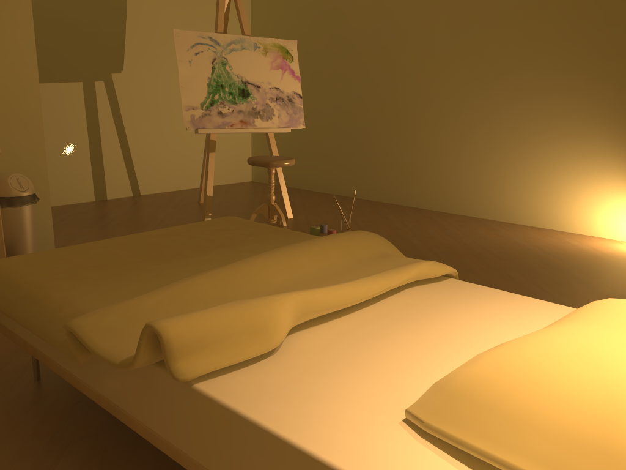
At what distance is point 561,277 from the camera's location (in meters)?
3.13

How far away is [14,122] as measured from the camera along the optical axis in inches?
125

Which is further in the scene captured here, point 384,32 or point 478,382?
point 384,32

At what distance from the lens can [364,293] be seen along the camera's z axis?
1.50 meters

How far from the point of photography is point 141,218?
4.40m

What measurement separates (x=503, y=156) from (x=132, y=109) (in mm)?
3447

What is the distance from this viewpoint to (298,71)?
4.49 metres

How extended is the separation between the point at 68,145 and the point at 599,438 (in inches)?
194

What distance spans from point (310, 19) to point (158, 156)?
83.0 inches

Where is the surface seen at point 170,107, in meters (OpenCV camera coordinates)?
(-1.45, -1.30, 5.55)

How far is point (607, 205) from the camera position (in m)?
4.05

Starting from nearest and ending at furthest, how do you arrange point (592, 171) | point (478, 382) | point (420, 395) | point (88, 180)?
1. point (478, 382)
2. point (420, 395)
3. point (592, 171)
4. point (88, 180)

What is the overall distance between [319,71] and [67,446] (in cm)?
474

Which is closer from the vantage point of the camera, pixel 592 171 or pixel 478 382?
pixel 478 382

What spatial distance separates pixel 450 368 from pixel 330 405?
0.32m

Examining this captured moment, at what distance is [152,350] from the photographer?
1.13m

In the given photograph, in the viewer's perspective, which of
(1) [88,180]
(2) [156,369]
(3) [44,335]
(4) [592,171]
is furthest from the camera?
(1) [88,180]

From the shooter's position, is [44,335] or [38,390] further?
[38,390]

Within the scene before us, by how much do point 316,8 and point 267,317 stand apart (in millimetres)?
4952

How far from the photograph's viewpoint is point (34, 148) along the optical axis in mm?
3274

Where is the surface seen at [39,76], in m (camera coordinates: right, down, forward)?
(-2.29, -1.32, 4.54)

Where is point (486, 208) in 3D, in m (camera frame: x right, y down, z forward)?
(1.50, -0.22, 4.67)

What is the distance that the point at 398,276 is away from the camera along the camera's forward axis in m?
1.63
